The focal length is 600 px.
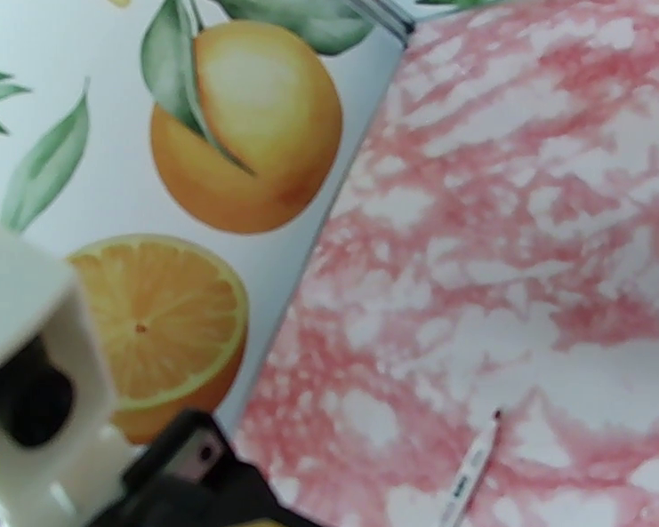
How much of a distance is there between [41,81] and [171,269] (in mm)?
284

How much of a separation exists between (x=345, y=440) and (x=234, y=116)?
0.425 m

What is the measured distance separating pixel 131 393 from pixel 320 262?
0.956 feet

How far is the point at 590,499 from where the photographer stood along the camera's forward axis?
32.7 cm

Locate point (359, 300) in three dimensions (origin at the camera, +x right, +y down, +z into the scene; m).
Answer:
(0.031, 0.037, 0.605)

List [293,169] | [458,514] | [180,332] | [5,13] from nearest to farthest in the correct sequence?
1. [458,514]
2. [5,13]
3. [180,332]
4. [293,169]

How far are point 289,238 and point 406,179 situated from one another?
222 mm

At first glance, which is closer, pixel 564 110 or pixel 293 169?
pixel 564 110

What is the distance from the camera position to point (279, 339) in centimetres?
68.8

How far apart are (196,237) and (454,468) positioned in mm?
443

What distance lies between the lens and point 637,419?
326mm

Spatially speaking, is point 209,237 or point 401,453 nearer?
point 401,453

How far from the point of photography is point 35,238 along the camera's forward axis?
2.044 ft

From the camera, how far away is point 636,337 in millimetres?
352

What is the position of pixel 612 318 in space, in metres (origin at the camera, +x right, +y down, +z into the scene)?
(0.193, 0.036, 0.372)

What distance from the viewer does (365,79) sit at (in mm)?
820

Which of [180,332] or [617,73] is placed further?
[180,332]

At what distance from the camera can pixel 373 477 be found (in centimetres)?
48.3

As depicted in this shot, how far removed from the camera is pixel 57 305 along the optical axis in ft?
0.331

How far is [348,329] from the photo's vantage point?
0.597 m

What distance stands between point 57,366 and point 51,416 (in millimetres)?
12

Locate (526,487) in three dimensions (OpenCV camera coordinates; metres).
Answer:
(0.134, 0.152, 0.368)

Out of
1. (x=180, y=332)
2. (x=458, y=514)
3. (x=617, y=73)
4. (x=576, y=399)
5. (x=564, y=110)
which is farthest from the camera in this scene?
(x=180, y=332)
